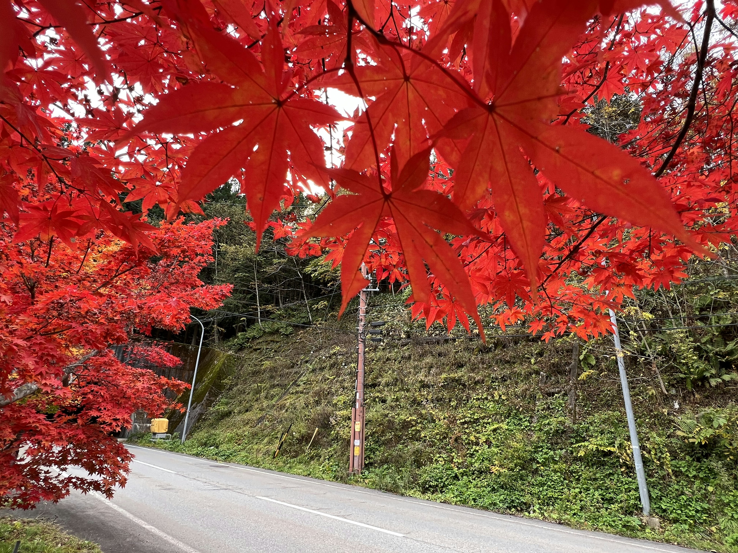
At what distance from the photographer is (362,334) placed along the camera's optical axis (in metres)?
8.10

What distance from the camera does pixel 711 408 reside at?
5176 millimetres

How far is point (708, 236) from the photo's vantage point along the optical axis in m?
1.34

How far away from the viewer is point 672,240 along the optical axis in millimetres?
1553

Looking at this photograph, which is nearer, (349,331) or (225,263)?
(349,331)

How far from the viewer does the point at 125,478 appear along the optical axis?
130 inches

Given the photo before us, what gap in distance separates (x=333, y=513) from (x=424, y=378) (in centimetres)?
378

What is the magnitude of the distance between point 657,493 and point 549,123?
6.26 metres

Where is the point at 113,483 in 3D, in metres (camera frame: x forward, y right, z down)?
(3.10, -2.02, 1.64)

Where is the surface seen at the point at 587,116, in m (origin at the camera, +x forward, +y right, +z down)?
(2.34, 1.31, -0.96)

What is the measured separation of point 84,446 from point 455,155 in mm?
3735

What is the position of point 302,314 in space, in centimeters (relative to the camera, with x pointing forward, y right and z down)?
(1433, -245, 141)

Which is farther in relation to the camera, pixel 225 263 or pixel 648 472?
pixel 225 263

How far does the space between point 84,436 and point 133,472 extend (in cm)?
546

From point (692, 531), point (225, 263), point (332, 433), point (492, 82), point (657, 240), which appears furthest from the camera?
point (225, 263)

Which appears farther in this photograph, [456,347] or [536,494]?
[456,347]

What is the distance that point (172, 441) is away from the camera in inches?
468

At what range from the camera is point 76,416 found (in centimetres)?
311

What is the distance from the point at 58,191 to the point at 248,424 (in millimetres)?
10681

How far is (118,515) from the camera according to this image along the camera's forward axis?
4727 millimetres

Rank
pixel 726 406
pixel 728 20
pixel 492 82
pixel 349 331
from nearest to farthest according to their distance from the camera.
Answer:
pixel 492 82 → pixel 728 20 → pixel 726 406 → pixel 349 331

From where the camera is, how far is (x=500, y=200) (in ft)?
1.06

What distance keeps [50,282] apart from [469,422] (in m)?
6.33
